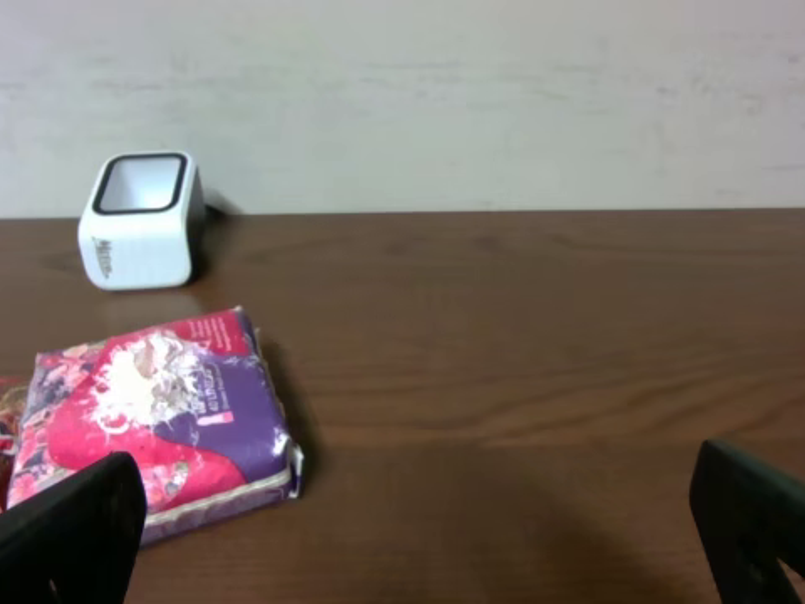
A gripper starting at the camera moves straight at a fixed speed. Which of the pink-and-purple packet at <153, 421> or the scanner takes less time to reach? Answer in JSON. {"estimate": "the pink-and-purple packet"}
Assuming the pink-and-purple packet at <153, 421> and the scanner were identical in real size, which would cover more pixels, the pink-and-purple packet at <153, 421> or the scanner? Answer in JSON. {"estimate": "the pink-and-purple packet"}
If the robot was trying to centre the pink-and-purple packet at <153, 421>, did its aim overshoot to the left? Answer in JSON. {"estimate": "no"}
